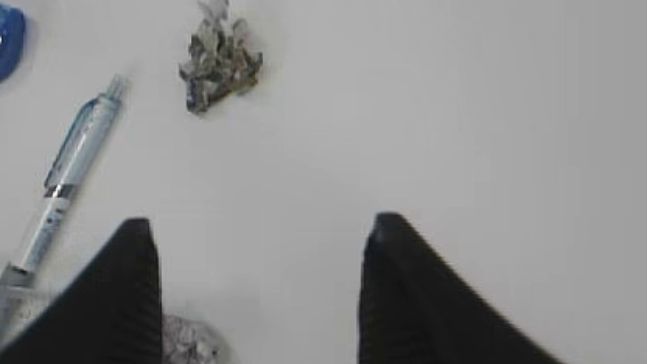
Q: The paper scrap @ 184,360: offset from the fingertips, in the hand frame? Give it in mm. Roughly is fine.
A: Left by 26 mm, down by 156 mm, forward by 133 mm
